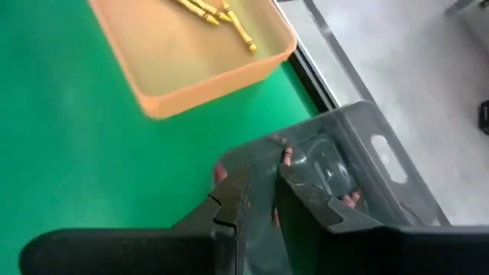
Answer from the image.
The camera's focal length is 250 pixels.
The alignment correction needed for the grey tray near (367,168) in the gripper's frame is 0.141 metres to the right and 0.089 metres down.
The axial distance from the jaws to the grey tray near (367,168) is 0.174 metres.
